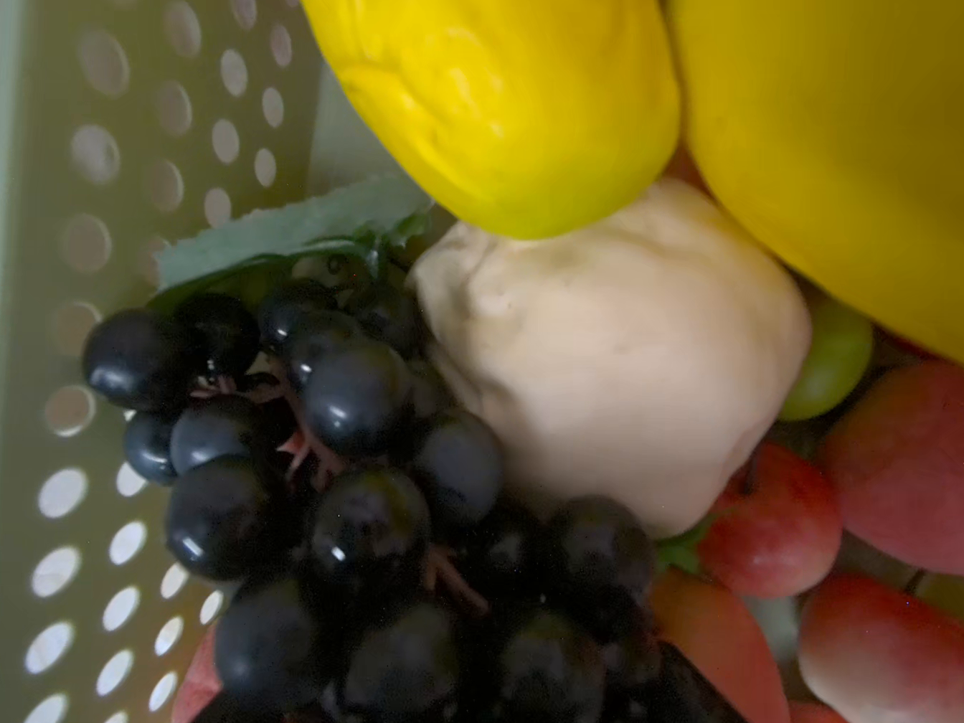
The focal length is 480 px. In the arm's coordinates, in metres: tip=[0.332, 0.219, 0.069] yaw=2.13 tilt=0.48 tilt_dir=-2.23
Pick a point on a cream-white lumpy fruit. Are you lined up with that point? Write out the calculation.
Cream-white lumpy fruit: at (612, 361)
Spot straight below the gripper: (456, 671)
Gap right in the picture: about 0.027 m
Gap up in the picture: about 0.056 m
Picture right, in the arm's axes = (cos(yaw), sin(yaw)) = (cos(2.13), sin(2.13)) = (-0.531, 0.848)
Picture up, in the arm's axes = (-sin(yaw), cos(yaw)) = (-0.848, -0.531)
Move = gap right * picture right + gap up * picture up = 0.027 * (-0.531, 0.848) + 0.056 * (-0.848, -0.531) = (-0.062, -0.007) m
Goal = tip + move = (0.332, 0.219) + (-0.062, -0.007) = (0.270, 0.212) m
Distance to move = sqrt((-0.062)^2 + (-0.007)^2) = 0.062 m
Lined up (within 0.02 m)? 0.062 >= 0.02, so no
